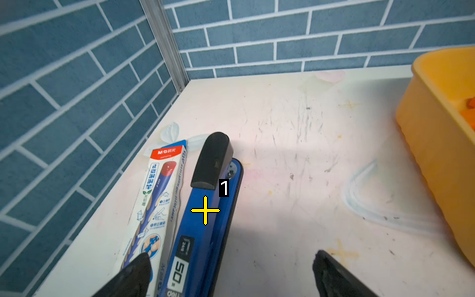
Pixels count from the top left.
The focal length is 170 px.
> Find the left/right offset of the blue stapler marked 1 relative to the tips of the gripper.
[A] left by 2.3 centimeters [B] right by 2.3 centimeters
A
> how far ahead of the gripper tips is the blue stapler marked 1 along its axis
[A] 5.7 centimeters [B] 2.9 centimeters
A
